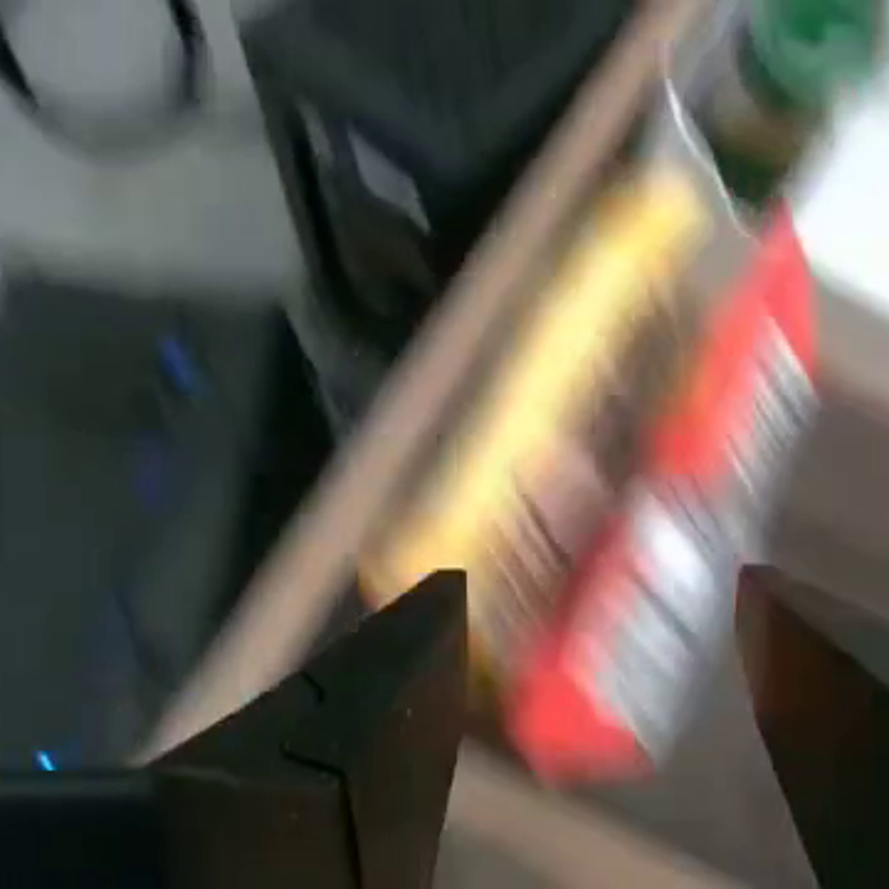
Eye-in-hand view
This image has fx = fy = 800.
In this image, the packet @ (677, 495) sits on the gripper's right.
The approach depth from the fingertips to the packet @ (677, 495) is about 2.1 inches.
